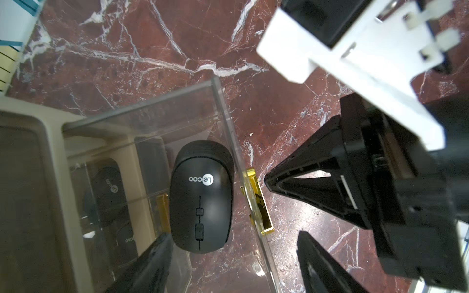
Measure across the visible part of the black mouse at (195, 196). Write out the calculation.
Physical size: about 5.4 cm
Opposite edges: (169, 195), (232, 198)
Apparent size = sqrt((232 - 169)^2 + (198 - 195)^2) = 63 px
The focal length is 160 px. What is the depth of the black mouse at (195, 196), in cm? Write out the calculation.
Distance = focal length * physical size / apparent size = 160 * 5.4 / 63 = 13.7 cm
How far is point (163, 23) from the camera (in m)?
0.270
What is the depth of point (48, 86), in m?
0.274
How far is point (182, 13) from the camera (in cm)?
27.0
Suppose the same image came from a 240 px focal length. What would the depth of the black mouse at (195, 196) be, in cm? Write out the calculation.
Distance = focal length * physical size / apparent size = 240 * 5.4 / 63 = 20.6 cm
